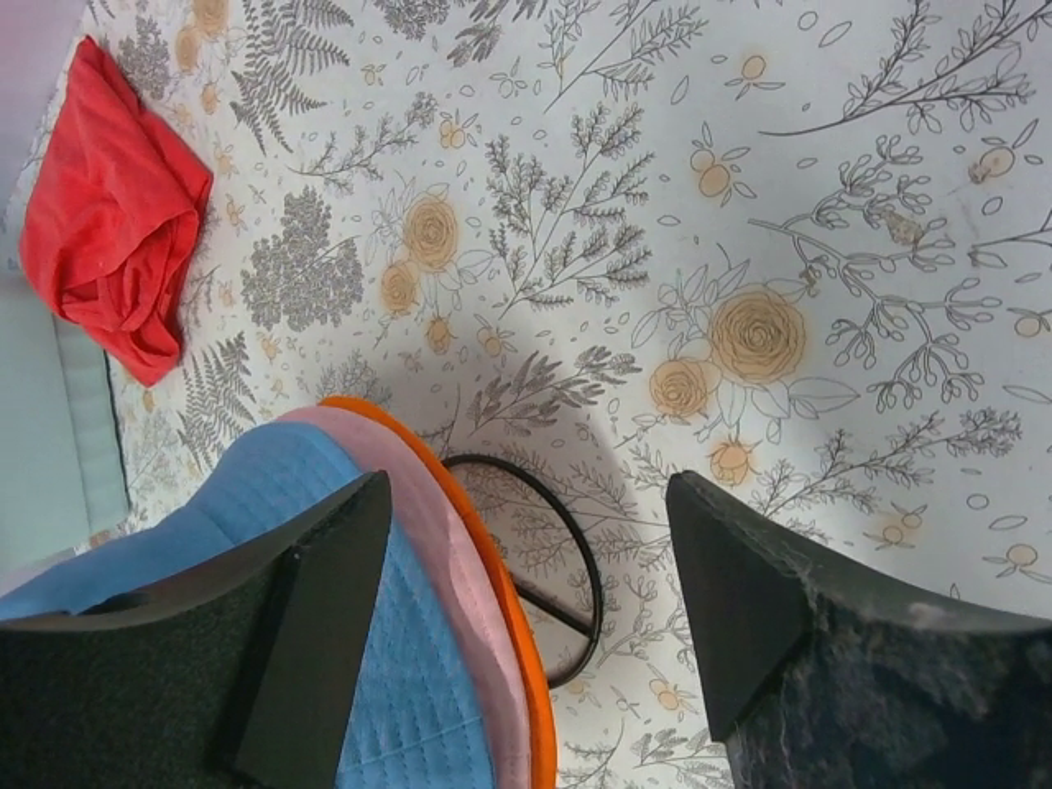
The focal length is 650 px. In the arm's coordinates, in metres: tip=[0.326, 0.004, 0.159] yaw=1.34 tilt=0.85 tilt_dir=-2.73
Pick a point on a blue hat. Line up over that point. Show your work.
Blue hat: at (415, 730)
Where the gripper would land: (739, 377)
Gap right in the picture: about -0.053 m
Gap up in the picture: about -0.099 m
Picture right, in the arm's axes = (cos(yaw), sin(yaw)) = (cos(1.34), sin(1.34)) = (0.229, 0.973)
Picture up, in the arm's axes = (-sin(yaw), cos(yaw)) = (-0.973, 0.229)
Move = gap right * picture right + gap up * picture up = -0.053 * (0.229, 0.973) + (-0.099) * (-0.973, 0.229) = (0.084, -0.074) m
Goal = tip + move = (0.326, 0.004) + (0.084, -0.074) = (0.410, -0.070) m
Length of the move = sqrt(0.084^2 + (-0.074)^2) = 0.112 m
Already lined up (within 0.02 m)? 0.112 >= 0.02, so no
